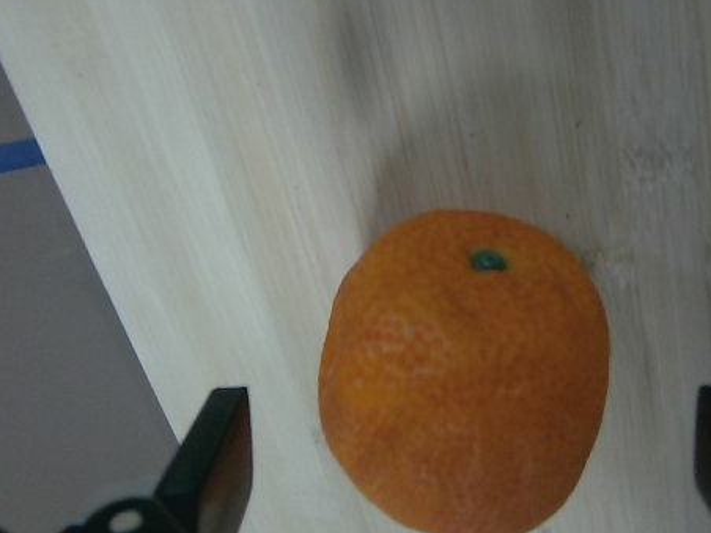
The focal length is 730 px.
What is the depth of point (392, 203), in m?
0.214
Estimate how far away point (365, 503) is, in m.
0.271
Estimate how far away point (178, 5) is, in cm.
20.0
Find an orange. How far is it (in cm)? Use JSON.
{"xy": [464, 359], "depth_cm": 17.0}
